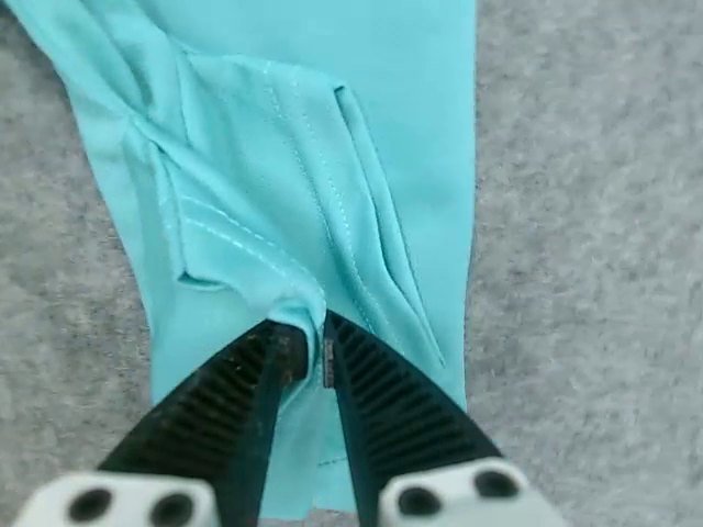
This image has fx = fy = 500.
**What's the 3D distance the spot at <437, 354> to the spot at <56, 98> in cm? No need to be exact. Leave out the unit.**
14

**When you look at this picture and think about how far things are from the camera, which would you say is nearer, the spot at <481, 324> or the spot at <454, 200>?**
spot at <454, 200>

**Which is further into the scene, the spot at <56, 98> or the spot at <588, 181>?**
spot at <588, 181>

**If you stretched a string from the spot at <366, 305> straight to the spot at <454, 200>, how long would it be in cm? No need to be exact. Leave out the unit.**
4

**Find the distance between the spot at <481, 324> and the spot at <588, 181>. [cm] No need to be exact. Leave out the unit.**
6

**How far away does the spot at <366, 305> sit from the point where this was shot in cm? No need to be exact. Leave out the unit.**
16

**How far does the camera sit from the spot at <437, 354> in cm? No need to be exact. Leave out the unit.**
18

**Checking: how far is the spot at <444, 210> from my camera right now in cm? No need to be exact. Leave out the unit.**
16

